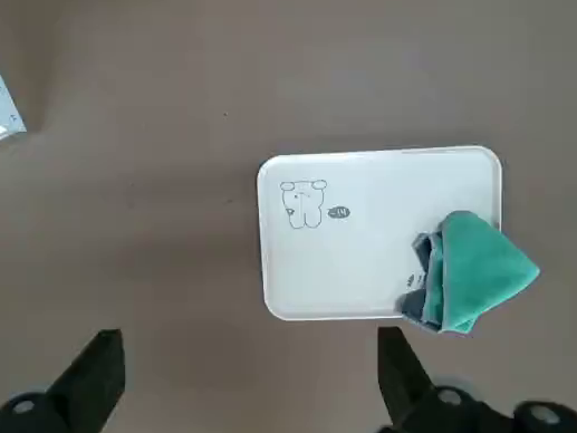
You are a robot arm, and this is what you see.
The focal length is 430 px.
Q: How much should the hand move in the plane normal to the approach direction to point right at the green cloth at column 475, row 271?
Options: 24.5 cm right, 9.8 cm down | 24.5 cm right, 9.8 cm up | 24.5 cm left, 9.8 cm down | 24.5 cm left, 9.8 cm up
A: 24.5 cm right, 9.8 cm down
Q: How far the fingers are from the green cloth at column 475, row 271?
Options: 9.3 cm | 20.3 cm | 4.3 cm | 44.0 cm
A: 44.0 cm
